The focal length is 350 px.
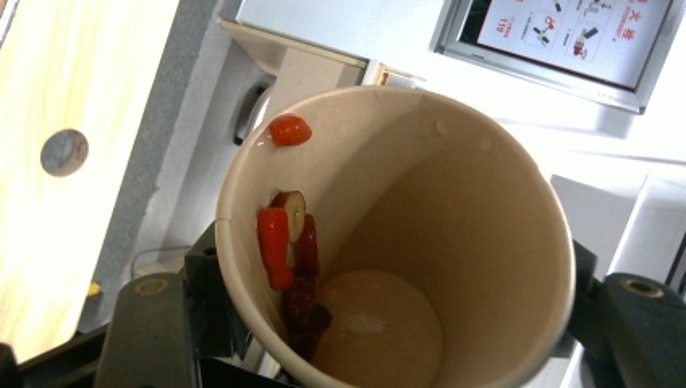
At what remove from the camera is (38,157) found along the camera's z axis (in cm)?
32.0

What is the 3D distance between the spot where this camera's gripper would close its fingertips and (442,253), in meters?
0.037

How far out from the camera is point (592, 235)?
1870 millimetres

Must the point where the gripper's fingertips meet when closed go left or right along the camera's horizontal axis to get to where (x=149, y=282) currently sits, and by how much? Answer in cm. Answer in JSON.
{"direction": "left", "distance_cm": 4.6}

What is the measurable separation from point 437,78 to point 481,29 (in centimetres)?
24.3

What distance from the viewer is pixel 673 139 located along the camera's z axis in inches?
51.08

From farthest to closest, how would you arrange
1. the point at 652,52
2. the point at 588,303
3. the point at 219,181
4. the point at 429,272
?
the point at 219,181
the point at 652,52
the point at 429,272
the point at 588,303

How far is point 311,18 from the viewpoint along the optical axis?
4.735 ft

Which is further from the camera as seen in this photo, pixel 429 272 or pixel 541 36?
pixel 541 36

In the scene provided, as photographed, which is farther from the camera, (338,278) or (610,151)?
(610,151)

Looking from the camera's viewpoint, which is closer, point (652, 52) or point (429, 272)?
point (429, 272)

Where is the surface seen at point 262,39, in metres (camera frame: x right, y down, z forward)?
(-0.339, -0.663, 1.504)

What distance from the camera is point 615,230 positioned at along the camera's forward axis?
6.002ft

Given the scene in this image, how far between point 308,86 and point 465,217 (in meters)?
1.439

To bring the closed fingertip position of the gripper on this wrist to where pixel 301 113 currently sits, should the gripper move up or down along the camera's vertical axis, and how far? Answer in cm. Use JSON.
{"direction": "up", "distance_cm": 2.8}

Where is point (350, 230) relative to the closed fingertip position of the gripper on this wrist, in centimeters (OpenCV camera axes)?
(-0.5, 0.8, 3.2)

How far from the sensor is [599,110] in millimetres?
1324

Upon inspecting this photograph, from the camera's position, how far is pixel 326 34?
143.7 cm

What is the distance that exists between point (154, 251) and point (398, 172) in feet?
5.714

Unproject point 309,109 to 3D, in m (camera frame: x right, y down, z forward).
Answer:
(-0.008, -0.022, 0.092)

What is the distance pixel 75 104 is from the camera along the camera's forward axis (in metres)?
0.337

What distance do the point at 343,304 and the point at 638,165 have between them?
1.832 m

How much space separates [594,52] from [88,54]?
159.0 centimetres

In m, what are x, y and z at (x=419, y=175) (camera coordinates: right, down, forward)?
(0.026, -0.006, 0.118)

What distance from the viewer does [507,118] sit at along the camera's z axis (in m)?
1.474

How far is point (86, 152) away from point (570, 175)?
2.215 meters

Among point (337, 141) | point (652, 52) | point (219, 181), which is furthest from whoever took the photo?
point (219, 181)
